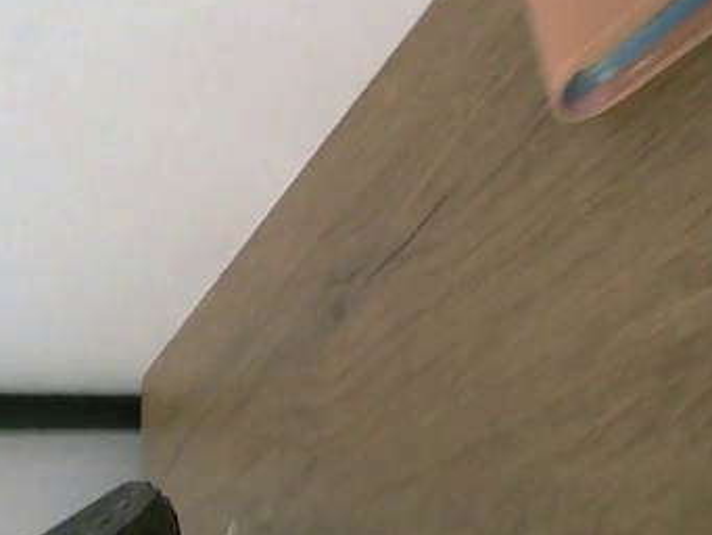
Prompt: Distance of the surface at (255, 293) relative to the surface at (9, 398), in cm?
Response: 33.7 centimeters.

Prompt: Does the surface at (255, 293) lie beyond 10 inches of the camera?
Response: Yep.

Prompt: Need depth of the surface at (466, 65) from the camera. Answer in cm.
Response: 30.6 centimeters.

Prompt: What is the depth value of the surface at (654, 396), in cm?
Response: 20.7 centimeters.

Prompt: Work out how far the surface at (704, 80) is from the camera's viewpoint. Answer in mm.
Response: 201 millimeters.

